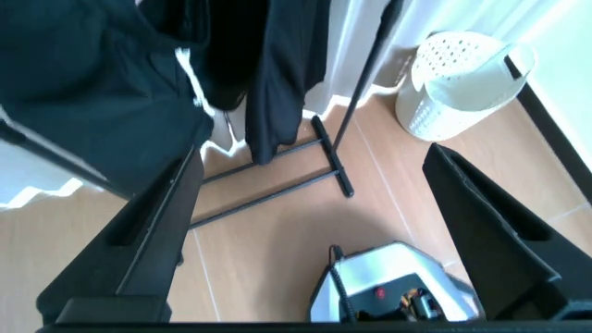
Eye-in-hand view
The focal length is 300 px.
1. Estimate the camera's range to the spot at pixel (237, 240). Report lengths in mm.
1254 millimetres.
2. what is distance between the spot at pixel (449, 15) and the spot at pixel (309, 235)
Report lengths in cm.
About 102.2 centimetres apart.
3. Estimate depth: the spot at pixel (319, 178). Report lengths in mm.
The spot at pixel (319, 178) sits about 1352 millimetres away.
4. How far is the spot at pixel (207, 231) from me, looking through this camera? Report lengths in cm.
Somewhere near 126.7 centimetres.
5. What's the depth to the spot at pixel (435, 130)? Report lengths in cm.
The depth is 131.7 centimetres.
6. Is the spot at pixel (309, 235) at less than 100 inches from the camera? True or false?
true
